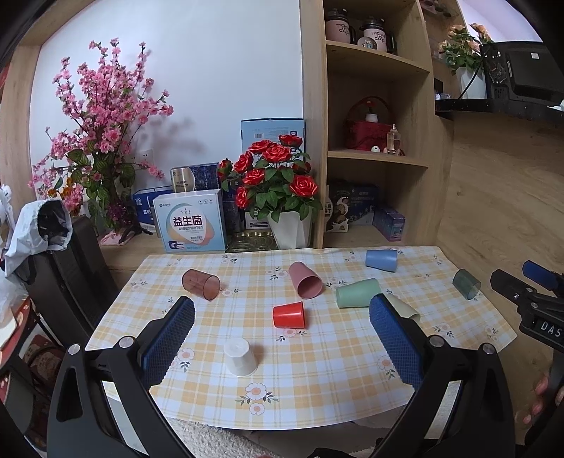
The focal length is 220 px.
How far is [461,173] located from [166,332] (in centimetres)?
92.3

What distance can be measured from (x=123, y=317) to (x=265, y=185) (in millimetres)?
562

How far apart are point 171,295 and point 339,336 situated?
0.470 metres

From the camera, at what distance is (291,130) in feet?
2.772

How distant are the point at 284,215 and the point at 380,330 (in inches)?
24.14

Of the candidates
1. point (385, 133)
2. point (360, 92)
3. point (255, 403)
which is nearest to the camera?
point (255, 403)

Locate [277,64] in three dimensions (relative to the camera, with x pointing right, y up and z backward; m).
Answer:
(-0.014, 0.777, -0.773)

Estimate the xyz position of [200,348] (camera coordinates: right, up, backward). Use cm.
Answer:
(-17.5, -25.0, -40.5)

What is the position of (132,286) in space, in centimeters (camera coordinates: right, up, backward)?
(-48.8, -17.3, -58.1)

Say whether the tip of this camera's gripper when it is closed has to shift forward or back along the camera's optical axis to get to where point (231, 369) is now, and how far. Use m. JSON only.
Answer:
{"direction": "forward", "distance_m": 0.217}

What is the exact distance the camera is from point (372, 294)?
1.589ft

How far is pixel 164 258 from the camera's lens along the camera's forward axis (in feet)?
2.436

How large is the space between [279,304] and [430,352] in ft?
1.651

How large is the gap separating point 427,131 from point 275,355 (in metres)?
0.864

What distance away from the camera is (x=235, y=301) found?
0.554 meters

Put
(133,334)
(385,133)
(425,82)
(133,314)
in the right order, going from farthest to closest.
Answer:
(385,133), (425,82), (133,314), (133,334)

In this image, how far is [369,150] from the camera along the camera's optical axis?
0.797 m

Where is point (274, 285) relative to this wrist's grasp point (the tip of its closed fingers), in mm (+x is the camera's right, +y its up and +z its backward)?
(-18, -112, -483)

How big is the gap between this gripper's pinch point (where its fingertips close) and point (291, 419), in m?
0.312

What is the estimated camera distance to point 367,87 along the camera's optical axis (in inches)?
31.37

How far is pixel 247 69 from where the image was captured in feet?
2.555

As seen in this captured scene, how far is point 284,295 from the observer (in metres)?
0.572

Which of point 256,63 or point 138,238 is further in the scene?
point 138,238

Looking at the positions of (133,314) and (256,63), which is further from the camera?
(256,63)

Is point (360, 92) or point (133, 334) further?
point (360, 92)

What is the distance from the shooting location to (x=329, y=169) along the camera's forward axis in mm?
985

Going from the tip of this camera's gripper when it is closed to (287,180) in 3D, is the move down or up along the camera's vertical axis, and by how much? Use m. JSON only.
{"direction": "up", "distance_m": 0.181}
